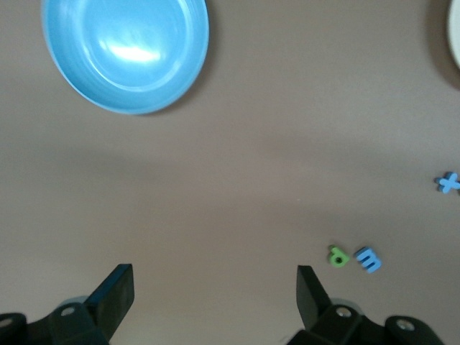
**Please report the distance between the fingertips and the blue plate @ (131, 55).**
~30.9 cm

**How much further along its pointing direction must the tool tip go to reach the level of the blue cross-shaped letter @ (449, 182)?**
~22.2 cm

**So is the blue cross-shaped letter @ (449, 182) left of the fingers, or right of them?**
Right

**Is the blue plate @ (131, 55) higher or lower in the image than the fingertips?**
Higher

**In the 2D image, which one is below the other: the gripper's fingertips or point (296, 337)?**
Point (296, 337)

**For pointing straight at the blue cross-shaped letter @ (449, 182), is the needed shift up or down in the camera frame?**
Up

